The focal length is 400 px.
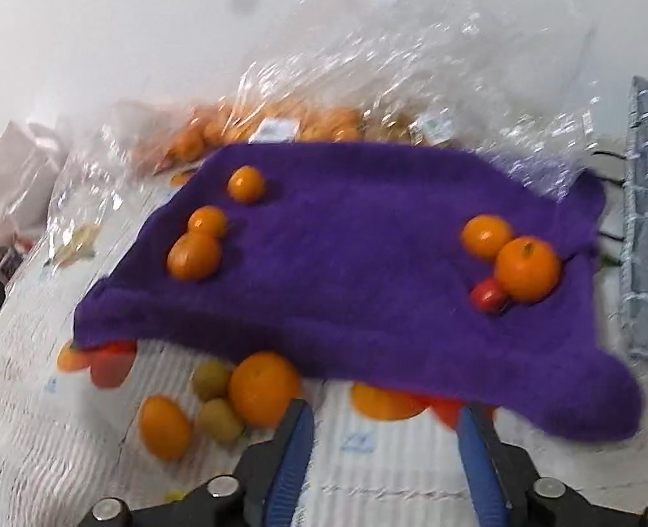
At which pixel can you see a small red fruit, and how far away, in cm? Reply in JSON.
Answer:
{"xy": [487, 294], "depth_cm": 22.6}

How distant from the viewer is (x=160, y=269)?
1.016 feet

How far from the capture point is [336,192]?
359 mm

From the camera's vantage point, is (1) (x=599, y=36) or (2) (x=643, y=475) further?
(1) (x=599, y=36)

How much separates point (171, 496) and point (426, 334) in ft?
0.590

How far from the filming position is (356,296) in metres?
0.264

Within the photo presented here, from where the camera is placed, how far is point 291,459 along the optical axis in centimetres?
8.8

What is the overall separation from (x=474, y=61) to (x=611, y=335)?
26.8 centimetres

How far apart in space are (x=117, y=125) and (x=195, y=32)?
0.173 meters

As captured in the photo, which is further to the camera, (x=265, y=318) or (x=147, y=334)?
(x=147, y=334)

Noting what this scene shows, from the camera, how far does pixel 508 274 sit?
22.5 cm

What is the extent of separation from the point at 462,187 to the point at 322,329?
0.632ft

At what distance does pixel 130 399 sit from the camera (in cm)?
23.9

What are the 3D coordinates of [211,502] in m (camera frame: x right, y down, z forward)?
(-0.025, 0.048, 0.070)

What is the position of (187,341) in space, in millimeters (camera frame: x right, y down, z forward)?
(-94, 50, 258)

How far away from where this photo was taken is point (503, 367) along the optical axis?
0.177 metres

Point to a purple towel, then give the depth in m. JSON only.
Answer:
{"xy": [352, 258], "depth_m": 0.291}

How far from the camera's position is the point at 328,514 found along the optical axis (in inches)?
6.68
